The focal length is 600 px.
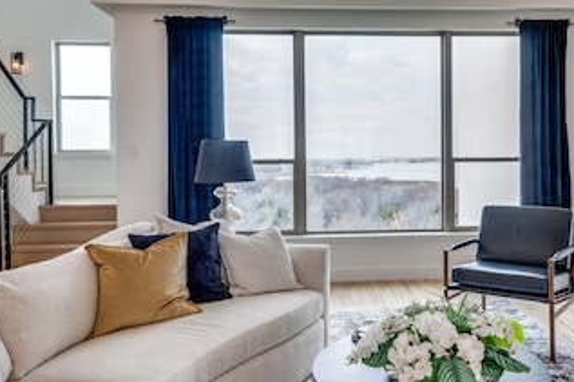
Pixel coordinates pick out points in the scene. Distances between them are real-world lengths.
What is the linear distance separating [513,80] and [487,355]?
436 cm

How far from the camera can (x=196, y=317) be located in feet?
9.89

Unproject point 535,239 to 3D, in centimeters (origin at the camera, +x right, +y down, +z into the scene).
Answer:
(181, 36, 414)

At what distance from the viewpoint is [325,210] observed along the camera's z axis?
19.6 feet

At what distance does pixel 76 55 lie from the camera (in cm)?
882

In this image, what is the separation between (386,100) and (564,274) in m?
2.78

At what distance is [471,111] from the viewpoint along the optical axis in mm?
5830

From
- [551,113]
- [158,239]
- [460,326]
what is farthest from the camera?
[551,113]

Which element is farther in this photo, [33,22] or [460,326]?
[33,22]

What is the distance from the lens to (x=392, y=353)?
6.66ft

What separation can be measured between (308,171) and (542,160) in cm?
231

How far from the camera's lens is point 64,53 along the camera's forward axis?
28.9ft

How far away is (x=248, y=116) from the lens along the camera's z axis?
5.98 meters

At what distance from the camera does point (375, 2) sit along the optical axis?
5450mm

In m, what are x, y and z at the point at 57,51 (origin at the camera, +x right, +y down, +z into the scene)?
(-3.08, -1.91, 8.78)

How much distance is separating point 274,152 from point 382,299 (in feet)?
5.99

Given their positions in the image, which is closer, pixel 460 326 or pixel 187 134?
pixel 460 326

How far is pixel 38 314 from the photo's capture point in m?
2.51

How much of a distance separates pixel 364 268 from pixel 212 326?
3254 mm

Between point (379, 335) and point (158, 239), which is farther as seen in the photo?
point (158, 239)

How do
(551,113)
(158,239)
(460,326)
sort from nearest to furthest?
1. (460,326)
2. (158,239)
3. (551,113)

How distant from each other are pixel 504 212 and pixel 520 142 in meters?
1.57

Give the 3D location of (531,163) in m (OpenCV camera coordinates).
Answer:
(2.40, -0.27, 5.57)
